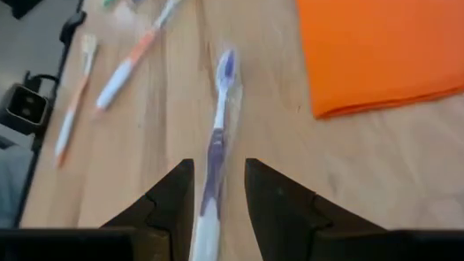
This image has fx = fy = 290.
Which horizontal and vertical shift centers the end effector on the blue-and-white toothbrush @ (208, 233)?
(1) 0.0 centimetres left and 6.6 centimetres up (2) 0.0 centimetres left and 6.6 centimetres down
-> 2
How far away along the pointing direction is the orange sheet @ (386, 8) from the gripper fingertips?
(1) 1.4 centimetres (2) 9.3 centimetres (3) 4.9 centimetres (4) 2.6 centimetres
-> 2
Which direction and how far sideways to align the fingertips with the orange sheet @ (386, 8)?
(1) 11.1 centimetres left (2) 11.1 centimetres right
-> 2
